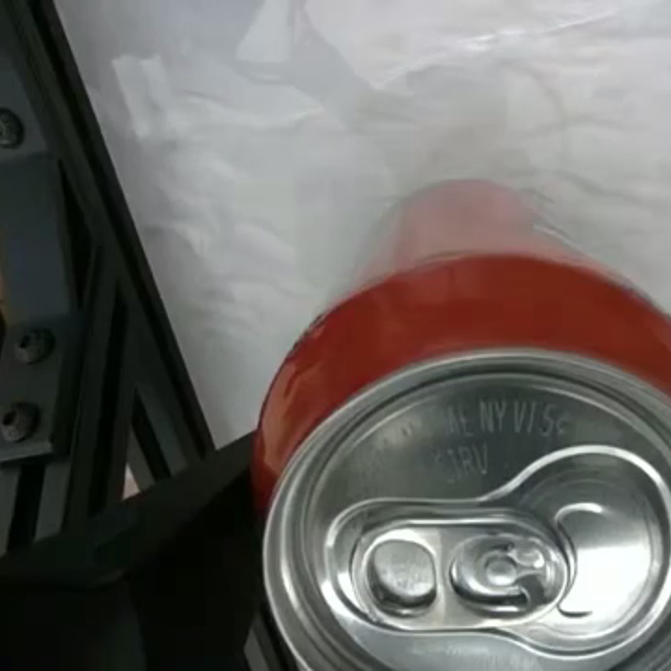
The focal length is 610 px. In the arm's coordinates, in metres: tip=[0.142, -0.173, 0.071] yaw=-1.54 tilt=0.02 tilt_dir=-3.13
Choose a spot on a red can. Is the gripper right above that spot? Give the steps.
Red can: at (498, 504)
Going straight down, the gripper lands at: (475, 446)
Gap right in the picture ~ -0.001 m
Gap up in the picture ~ 0.014 m, ignoring height (the point only appears below the landing spot because of the viewpoint)
Picture right, in the arm's axes = (cos(yaw), sin(yaw)) = (cos(-1.54), sin(-1.54)) = (0.031, -1.000)
Picture up, in the arm's axes = (-sin(yaw), cos(yaw)) = (1.000, 0.031)
Move = gap right * picture right + gap up * picture up = -0.001 * (0.031, -1.000) + 0.014 * (1.000, 0.031) = (0.014, 0.001) m
New position = tip + move = (0.142, -0.173) + (0.014, 0.001) = (0.156, -0.172) m
Length of the move = sqrt(0.014**2 + 0.001**2) = 0.014 m
Lined up (within 0.02 m)? 0.014 < 0.02, so yes
